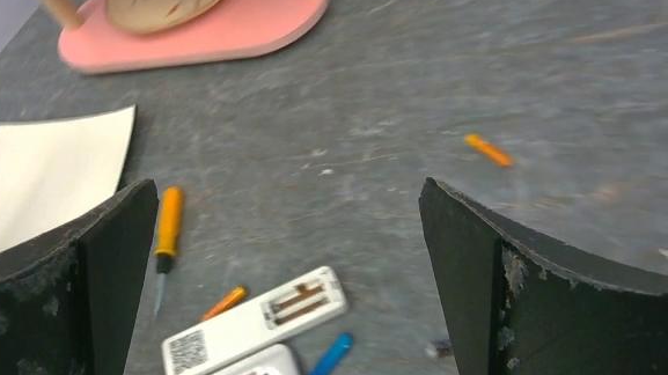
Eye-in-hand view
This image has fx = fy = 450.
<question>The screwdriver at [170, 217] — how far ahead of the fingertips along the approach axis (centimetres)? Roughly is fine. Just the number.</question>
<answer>14</answer>
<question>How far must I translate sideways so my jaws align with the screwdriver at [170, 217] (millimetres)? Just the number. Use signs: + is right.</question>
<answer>-117</answer>
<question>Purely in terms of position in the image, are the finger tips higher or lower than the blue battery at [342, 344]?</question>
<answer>Higher</answer>
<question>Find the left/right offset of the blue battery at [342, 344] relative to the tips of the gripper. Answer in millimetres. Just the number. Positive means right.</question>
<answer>37</answer>
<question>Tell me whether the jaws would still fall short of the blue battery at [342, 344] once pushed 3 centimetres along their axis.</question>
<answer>No</answer>
